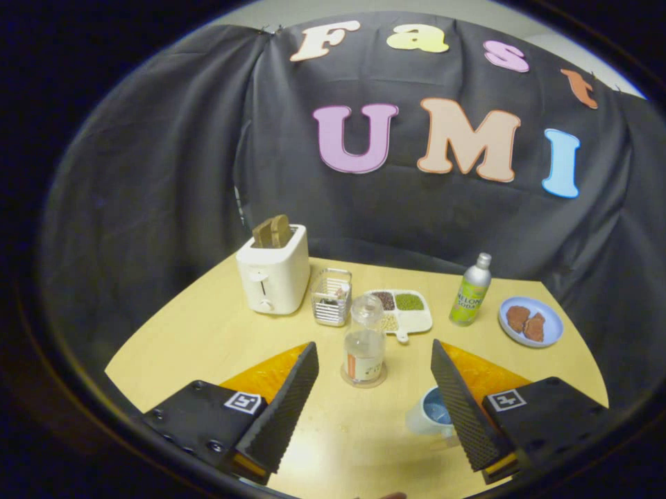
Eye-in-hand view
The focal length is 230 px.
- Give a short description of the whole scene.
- A gripper with two jaws faces a table holding a toaster with bread in it, a wire basket, a clear container, a sectioned tray, a green bottle, a cup and a plate of brown food. Behind the table hangs a dark cloth with colourful letters spelling "Fast UMI".
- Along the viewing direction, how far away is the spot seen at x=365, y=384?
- roughly 317 millimetres
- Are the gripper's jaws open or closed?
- They are open.
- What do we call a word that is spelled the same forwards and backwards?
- A word that reads the same in both directions is called a palindrome.
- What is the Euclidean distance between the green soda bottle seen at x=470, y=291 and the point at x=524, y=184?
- roughly 560 millimetres
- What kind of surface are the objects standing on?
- They are standing on a light, wood-coloured table.
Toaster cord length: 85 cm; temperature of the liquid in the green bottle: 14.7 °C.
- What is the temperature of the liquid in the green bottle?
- 14.7 °C
